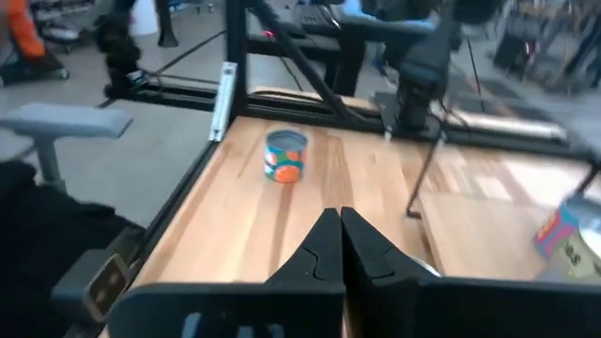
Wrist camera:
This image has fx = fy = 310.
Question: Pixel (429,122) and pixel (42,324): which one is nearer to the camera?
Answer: pixel (42,324)

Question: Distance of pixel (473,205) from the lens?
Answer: roughly 15.7 inches

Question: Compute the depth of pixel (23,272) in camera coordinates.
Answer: roughly 18.7 inches

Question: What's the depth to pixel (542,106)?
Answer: roughly 138.8 inches

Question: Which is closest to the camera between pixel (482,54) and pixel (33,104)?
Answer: pixel (33,104)

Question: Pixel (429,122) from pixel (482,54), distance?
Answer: roughly 212.9 inches

